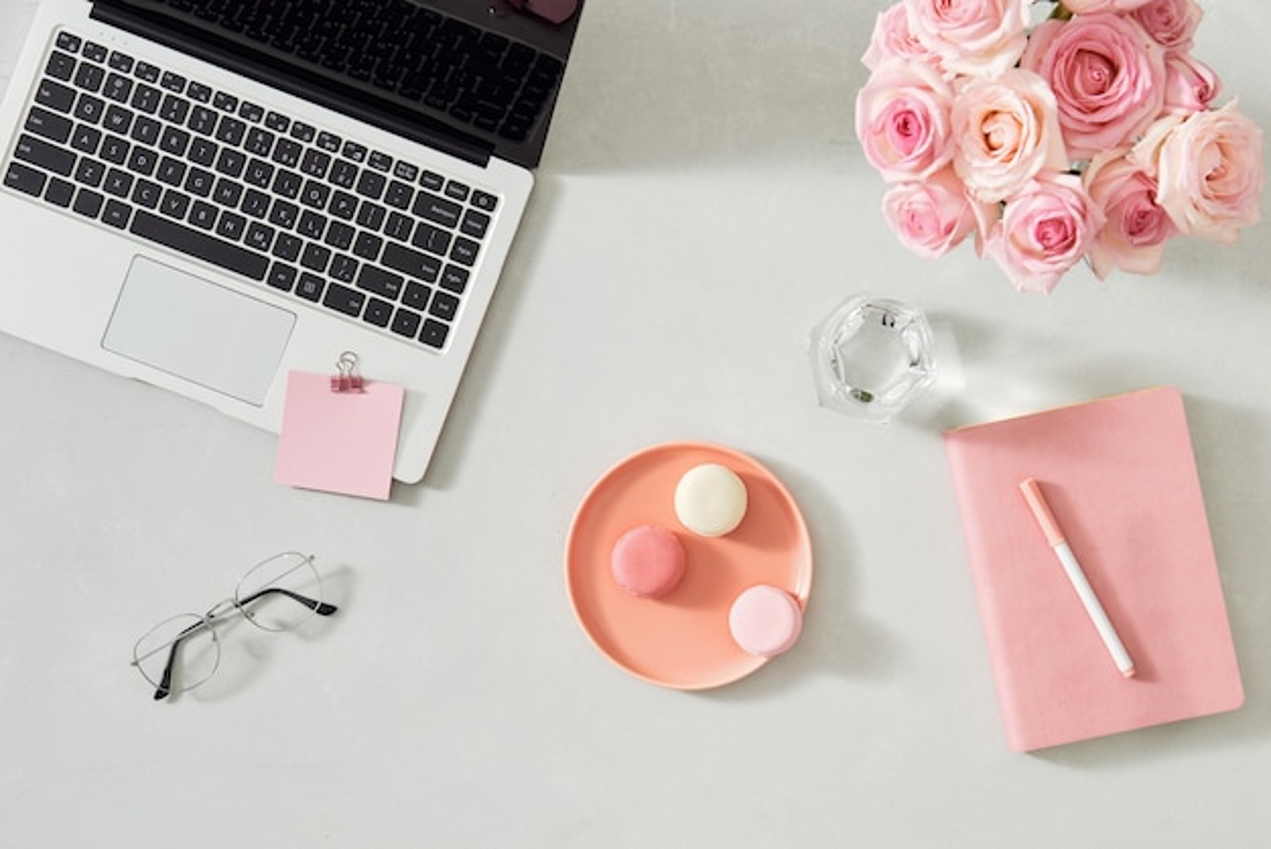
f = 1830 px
The estimate for the length of the white pen at (x=1077, y=575) is 0.15 m.
The span of the white pen at (x=1077, y=575) from edge to edge is 0.01 m.
The breadth of the notebook cover at (x=1119, y=559) is about 0.16 m.
From the look of it, the pink sticky note at (x=340, y=437) is 1.20 m from the camera.
For the pink sticky note at (x=340, y=437), the width is 0.08 m.
The length of the laptop key at (x=199, y=244) is about 0.09 m.
From the image, the width of the pink ceramic plate at (x=707, y=579) is estimated at 0.16 m.
The actual distance between the white pen at (x=1077, y=575) and the laptop key at (x=199, y=244) is close to 0.61 m.
